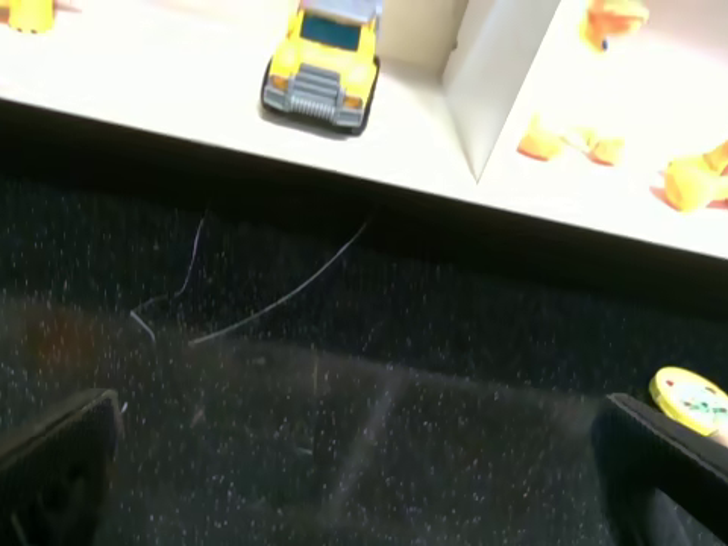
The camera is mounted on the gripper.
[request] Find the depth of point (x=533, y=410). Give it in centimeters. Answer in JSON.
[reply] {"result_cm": 29.5}
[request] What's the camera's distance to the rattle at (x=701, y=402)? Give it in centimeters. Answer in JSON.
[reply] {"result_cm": 31.9}
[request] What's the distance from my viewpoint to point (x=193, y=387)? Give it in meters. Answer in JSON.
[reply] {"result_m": 0.241}
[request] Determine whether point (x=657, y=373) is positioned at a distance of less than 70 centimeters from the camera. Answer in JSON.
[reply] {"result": true}
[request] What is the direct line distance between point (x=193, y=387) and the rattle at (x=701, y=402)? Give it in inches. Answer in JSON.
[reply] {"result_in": 12.0}
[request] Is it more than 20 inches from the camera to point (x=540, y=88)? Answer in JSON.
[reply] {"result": false}
